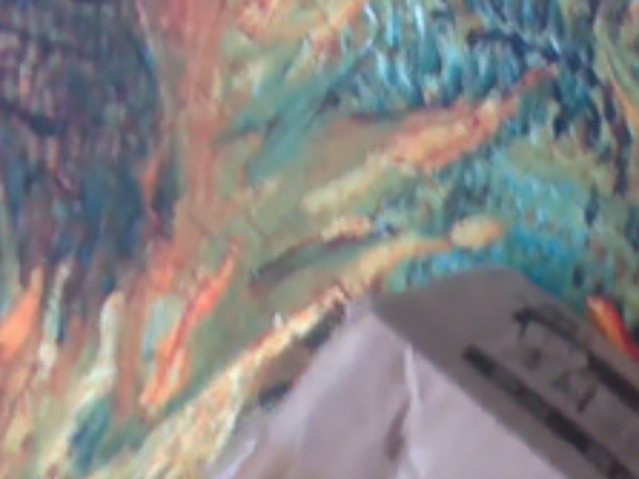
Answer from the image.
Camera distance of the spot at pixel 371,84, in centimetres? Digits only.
40.7
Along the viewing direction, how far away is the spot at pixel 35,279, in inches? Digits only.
17.9
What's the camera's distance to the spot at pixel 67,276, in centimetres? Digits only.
45.0
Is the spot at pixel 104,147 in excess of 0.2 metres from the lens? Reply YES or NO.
YES
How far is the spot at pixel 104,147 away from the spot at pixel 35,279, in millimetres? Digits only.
52
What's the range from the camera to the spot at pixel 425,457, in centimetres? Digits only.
26.0
